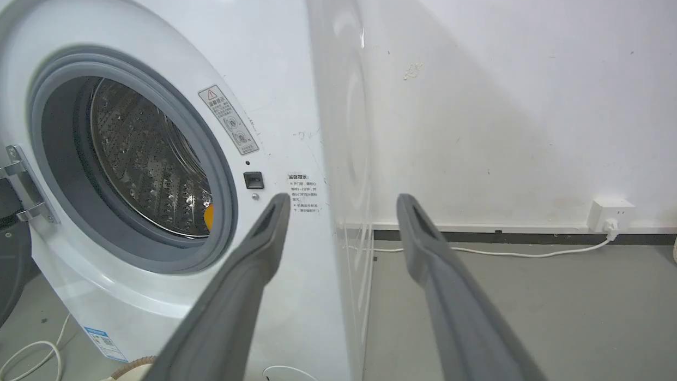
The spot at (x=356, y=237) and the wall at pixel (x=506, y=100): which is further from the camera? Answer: The wall at pixel (x=506, y=100)
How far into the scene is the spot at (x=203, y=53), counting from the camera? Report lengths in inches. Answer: ~9.6 inches
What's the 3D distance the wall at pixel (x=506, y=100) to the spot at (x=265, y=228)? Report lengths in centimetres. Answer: ~78.1 centimetres
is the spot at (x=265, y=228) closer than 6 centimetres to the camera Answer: No
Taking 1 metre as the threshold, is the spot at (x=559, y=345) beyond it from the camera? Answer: No
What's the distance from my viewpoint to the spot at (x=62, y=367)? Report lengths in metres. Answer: ~0.626 metres
